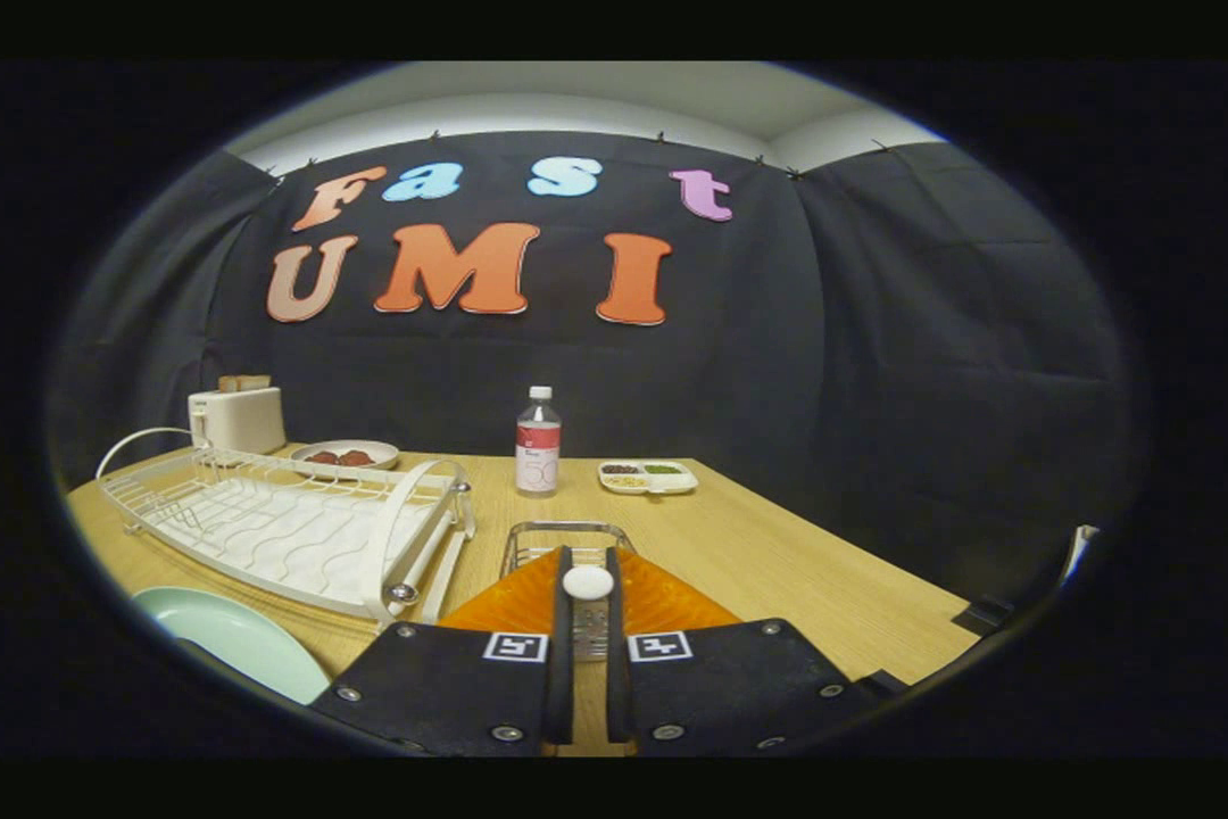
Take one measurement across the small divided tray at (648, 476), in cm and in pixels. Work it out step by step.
Real size: about 16.9 cm
Edges: (598, 478), (696, 478)
Size in the image = 696 - 598 = 98 px
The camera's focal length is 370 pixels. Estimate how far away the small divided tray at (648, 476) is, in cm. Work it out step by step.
Depth = focal length * real size / size in the image = 370 * 16.9 / 98 = 63.8 cm
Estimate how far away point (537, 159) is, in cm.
67.0
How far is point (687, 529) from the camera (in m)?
0.455
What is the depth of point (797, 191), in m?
0.709
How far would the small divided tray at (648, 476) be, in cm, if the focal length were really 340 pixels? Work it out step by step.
Depth = focal length * real size / size in the image = 340 * 16.9 / 98 = 58.6 cm
